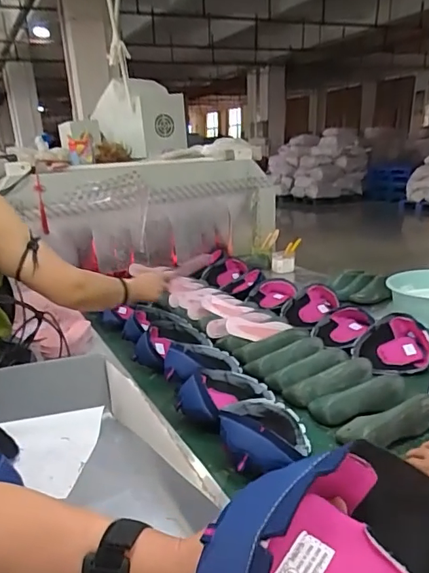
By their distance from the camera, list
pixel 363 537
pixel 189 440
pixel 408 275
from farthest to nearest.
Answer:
1. pixel 408 275
2. pixel 189 440
3. pixel 363 537

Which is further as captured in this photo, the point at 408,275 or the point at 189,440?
the point at 408,275

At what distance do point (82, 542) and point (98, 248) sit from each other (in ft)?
6.539

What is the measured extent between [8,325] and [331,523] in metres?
1.000

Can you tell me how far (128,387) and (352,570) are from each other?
71.0 cm

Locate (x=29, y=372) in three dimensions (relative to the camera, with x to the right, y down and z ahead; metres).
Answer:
(-0.381, 0.180, 0.982)

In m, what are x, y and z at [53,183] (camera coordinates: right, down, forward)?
(-0.634, -0.378, 2.024)

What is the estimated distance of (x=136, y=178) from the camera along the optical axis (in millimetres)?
2161

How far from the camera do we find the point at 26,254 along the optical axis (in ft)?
3.494

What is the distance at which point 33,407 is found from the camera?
3.136ft

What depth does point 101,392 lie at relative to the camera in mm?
1000

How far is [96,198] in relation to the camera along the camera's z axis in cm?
210.4

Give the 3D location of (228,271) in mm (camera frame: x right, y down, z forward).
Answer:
(60, -46, 2178)

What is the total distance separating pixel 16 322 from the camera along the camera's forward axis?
115.5 centimetres

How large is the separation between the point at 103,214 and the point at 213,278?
53.7 cm

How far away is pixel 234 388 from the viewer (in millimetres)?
1090

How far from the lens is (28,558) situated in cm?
33.0

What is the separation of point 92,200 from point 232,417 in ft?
4.798

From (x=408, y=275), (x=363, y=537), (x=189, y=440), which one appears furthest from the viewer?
(x=408, y=275)

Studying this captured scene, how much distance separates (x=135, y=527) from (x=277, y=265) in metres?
2.046

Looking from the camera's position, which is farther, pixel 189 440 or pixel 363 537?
pixel 189 440

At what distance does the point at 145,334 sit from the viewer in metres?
1.361
